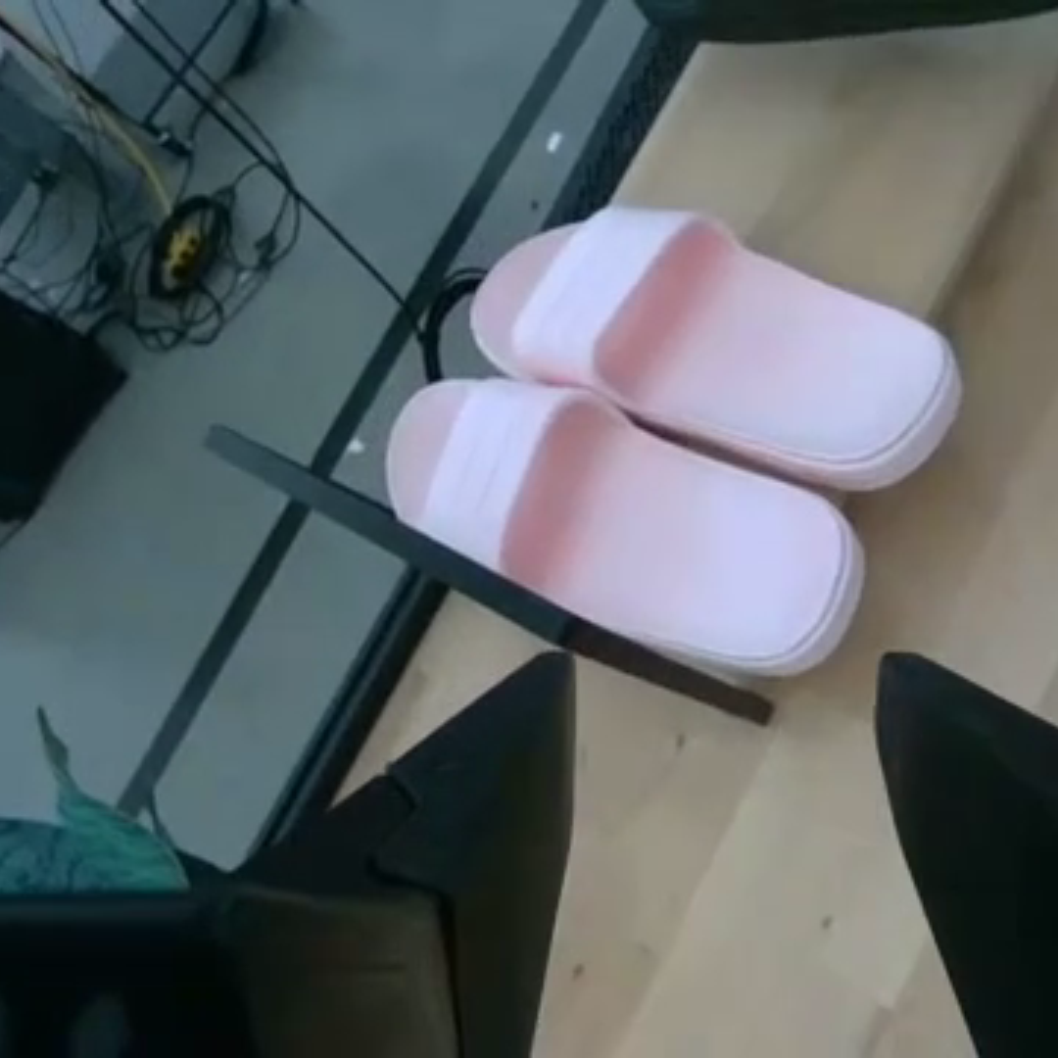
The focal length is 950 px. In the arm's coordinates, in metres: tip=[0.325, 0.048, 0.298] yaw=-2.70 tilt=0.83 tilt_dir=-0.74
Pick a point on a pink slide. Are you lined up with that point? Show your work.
Pink slide: at (683, 548)
Where the gripper would land if lowered straight down: (980, 871)
Gap right in the picture ≈ -0.096 m
Gap up in the picture ≈ 0.126 m
Picture right, in the arm's axes = (cos(yaw), sin(yaw)) = (cos(-2.70), sin(-2.70)) = (-0.904, -0.427)
Picture up, in the arm's axes = (-sin(yaw), cos(yaw)) = (0.427, -0.904)
Move = gap right × picture right + gap up × picture up = -0.096 × (-0.904, -0.427) + 0.126 × (0.427, -0.904) = (0.141, -0.073) m
Goal = tip + move = (0.325, 0.048) + (0.141, -0.073) = (0.466, -0.025) m
Length of the move = √(0.141² + (-0.073)²) = 0.159 m
Lined up (within 0.02 m)? 0.159 ≥ 0.02, so no
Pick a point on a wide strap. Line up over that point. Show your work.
Wide strap: at (612, 254)
Where the gripper would land if lowered straight down: (980, 871)
Gap right in the picture ≈ -0.117 m
Gap up in the picture ≈ 0.264 m
Picture right, in the arm's axes = (cos(yaw), sin(yaw)) = (cos(-2.70), sin(-2.70)) = (-0.904, -0.427)
Picture up, in the arm's axes = (-sin(yaw), cos(yaw)) = (0.427, -0.904)
Move = gap right × picture right + gap up × picture up = -0.117 × (-0.904, -0.427) + 0.264 × (0.427, -0.904) = (0.218, -0.189) m
Goal = tip + move = (0.325, 0.048) + (0.218, -0.189) = (0.543, -0.141) m
Length of the move = √(0.218² + (-0.189)²) = 0.289 m
Already lined up (within 0.02 m)? 0.289 ≥ 0.02, so no
